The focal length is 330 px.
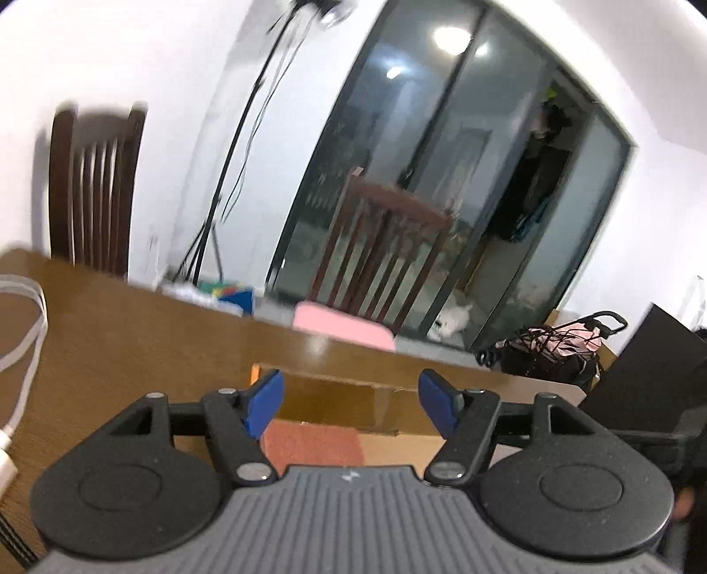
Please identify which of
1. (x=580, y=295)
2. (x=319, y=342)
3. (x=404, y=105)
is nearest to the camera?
(x=319, y=342)

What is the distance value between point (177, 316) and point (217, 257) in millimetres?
1236

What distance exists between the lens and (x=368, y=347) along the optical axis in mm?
546

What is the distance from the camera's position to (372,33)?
4.401 ft

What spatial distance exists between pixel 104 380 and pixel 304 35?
1673mm

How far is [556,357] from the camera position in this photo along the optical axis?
1.774 meters

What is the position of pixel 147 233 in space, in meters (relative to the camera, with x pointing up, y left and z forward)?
(0.256, 0.847, 1.163)

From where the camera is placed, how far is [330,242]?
1.089 metres

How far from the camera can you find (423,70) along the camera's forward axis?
1532 millimetres

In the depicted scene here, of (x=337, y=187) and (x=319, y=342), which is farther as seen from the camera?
(x=337, y=187)

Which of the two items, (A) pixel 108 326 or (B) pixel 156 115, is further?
(B) pixel 156 115

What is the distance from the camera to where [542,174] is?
2.015 metres

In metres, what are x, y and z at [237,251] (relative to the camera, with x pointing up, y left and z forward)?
(0.243, 0.633, 1.734)

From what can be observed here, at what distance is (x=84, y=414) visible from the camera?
0.712 feet

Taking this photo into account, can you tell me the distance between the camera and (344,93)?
148.9 cm

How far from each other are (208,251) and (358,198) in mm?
970

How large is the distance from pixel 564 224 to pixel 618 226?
0.640m

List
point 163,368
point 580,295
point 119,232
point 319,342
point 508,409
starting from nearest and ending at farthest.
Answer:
point 508,409, point 163,368, point 319,342, point 119,232, point 580,295

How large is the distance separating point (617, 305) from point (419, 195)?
6.458 feet

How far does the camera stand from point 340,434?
1.012 feet

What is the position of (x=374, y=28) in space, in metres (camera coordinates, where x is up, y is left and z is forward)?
(1.411, -0.116, 1.327)

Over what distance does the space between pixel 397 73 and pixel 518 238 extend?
1485 millimetres

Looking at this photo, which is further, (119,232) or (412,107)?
(412,107)
